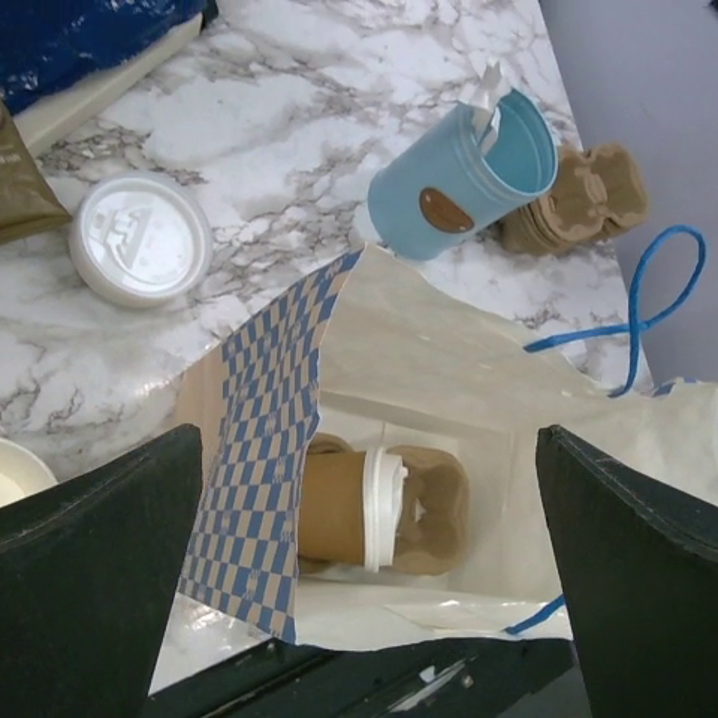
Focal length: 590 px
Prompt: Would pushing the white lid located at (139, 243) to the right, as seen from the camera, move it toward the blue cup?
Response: yes

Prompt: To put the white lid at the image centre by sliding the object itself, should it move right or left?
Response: right

